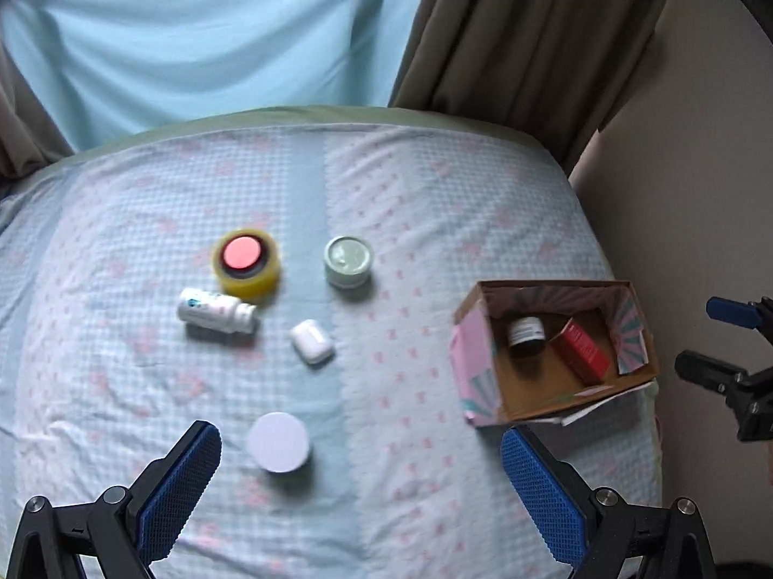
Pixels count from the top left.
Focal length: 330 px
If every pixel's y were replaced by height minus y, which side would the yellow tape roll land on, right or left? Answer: Left
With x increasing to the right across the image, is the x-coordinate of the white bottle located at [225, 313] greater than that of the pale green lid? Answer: No
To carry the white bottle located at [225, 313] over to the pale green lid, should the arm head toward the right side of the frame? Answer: Yes
